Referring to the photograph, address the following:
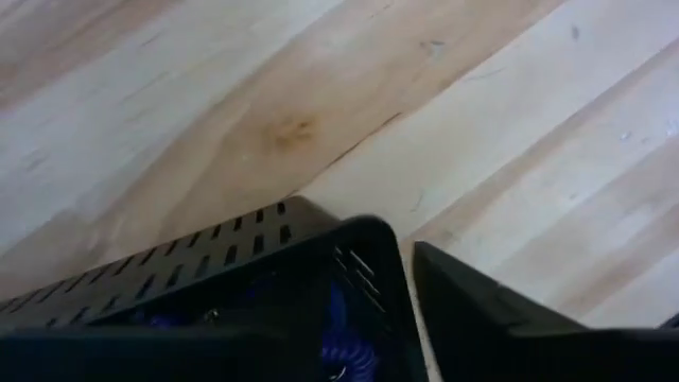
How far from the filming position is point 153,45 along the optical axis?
0.09 metres

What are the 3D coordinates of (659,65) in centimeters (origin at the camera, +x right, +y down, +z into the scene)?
(13.2, -5.3, 14.1)

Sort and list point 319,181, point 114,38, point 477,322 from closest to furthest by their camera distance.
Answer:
point 477,322 → point 114,38 → point 319,181

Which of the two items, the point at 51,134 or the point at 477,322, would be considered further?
the point at 51,134

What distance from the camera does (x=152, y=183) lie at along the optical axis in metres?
0.11

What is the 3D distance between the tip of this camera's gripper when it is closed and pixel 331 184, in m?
0.03

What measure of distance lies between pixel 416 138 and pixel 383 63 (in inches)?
1.17

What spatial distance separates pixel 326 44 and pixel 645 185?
172 millimetres

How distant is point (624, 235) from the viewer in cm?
17.9

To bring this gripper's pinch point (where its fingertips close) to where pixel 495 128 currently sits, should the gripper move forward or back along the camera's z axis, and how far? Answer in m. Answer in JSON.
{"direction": "forward", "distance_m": 0.024}

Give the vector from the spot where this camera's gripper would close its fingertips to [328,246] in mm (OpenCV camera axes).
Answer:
(-14, -5, -18)

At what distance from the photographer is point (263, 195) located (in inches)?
4.69

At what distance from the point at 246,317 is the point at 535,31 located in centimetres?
13.2

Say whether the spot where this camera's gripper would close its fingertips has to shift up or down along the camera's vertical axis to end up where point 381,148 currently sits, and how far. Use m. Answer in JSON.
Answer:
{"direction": "up", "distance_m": 0.036}

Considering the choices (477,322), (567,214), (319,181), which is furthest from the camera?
(567,214)

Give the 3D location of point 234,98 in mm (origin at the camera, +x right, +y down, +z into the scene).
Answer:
(-33, -29, 105)

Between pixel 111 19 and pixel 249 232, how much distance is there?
0.220 ft

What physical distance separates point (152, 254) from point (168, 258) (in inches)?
0.54

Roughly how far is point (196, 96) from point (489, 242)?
133 millimetres

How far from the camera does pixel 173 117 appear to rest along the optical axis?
0.10 m

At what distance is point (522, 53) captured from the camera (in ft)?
0.41

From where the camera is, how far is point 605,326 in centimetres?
20.8

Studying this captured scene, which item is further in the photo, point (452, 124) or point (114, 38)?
point (452, 124)

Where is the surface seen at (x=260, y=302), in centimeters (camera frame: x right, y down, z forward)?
(-1.6, 2.1, 6.6)

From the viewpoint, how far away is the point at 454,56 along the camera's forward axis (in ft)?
0.39

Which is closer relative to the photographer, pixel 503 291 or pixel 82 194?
pixel 503 291

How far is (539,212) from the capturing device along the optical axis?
15.7 centimetres
